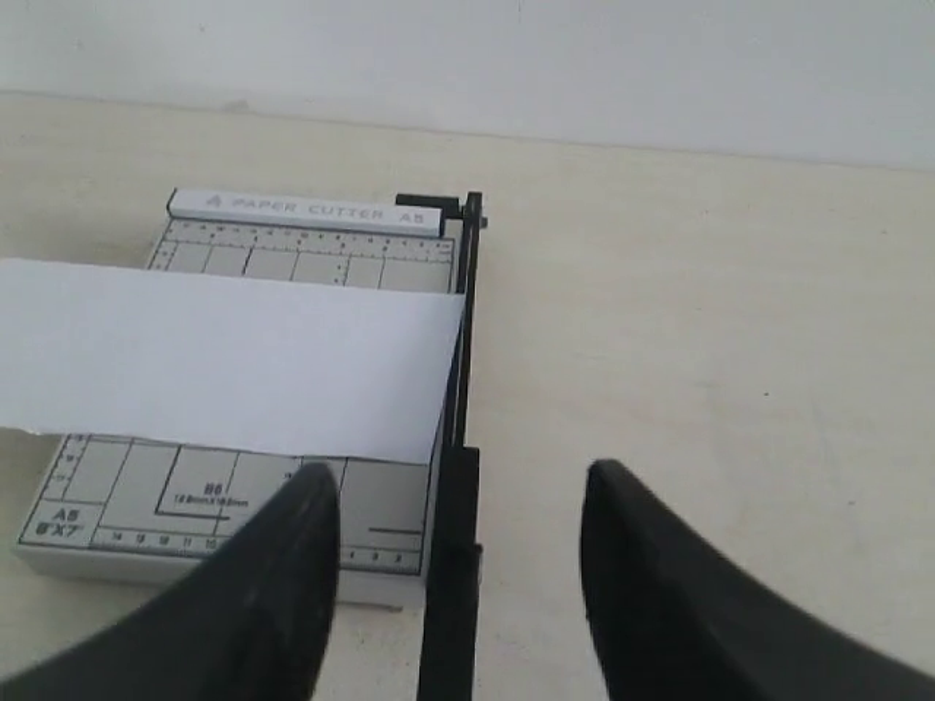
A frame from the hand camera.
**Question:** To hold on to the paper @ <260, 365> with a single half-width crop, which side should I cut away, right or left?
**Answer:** right

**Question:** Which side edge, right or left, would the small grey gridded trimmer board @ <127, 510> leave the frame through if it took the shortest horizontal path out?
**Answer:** left

